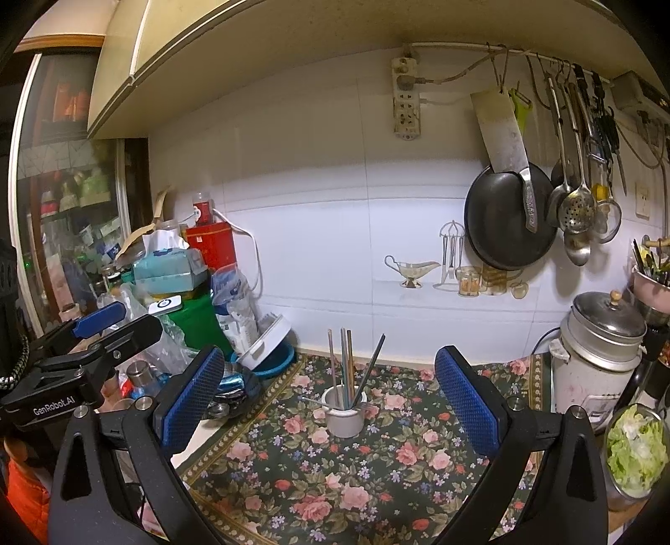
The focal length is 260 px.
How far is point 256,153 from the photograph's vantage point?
0.648m

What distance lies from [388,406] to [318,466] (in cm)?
23.0

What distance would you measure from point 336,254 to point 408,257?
0.181 m

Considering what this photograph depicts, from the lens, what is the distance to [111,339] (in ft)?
0.338

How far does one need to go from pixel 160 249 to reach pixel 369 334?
645mm

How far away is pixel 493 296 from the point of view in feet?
1.765

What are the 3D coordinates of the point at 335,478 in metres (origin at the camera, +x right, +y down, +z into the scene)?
(0.015, 0.381, 0.382)

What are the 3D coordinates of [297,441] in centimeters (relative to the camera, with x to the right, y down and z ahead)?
(-6.6, 35.7, 48.1)

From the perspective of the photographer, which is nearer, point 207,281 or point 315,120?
point 315,120

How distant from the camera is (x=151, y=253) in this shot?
610 millimetres

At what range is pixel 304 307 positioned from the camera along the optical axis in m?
0.749

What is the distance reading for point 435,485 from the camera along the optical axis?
0.329m

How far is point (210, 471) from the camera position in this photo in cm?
38.3

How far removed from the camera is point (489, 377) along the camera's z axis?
0.530 m

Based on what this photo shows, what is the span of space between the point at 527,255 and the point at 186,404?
0.600 m

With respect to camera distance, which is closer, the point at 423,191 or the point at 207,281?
the point at 423,191

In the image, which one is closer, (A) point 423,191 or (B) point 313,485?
(B) point 313,485

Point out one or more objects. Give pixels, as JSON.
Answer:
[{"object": "fork", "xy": [312, 401]}]
